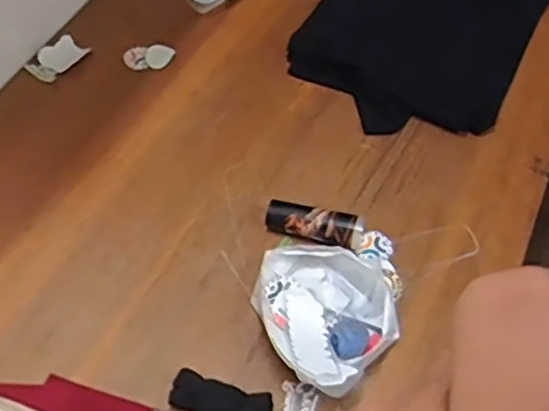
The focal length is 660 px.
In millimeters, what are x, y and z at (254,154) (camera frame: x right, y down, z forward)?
(-31, -83, 1105)

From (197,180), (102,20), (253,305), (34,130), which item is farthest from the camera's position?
(102,20)

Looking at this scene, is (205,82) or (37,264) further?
(205,82)

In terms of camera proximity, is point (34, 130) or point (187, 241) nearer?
point (187, 241)

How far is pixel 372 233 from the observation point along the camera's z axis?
991 millimetres

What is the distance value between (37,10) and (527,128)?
86.8 cm

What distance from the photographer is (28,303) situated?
3.092 feet

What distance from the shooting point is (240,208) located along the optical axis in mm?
1009

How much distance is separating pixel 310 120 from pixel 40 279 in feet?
1.620

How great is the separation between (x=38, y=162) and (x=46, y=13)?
283mm

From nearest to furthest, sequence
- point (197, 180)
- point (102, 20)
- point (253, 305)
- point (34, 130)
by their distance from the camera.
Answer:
point (253, 305), point (197, 180), point (34, 130), point (102, 20)

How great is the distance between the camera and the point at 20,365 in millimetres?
875

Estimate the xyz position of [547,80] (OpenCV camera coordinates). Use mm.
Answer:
(498, -229, 1189)

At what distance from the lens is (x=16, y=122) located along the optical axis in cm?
116.5

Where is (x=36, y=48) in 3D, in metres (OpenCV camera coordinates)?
(-0.414, -0.274, 1.211)

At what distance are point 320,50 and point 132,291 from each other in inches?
21.47

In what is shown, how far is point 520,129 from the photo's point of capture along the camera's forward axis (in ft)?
3.637

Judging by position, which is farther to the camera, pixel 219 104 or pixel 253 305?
pixel 219 104

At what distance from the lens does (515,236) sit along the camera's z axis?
101.6 cm

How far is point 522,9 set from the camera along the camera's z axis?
1.366 metres

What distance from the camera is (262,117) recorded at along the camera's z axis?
44.42 inches

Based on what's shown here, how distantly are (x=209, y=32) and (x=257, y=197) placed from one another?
0.405 meters

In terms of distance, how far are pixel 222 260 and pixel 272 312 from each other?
12.1cm
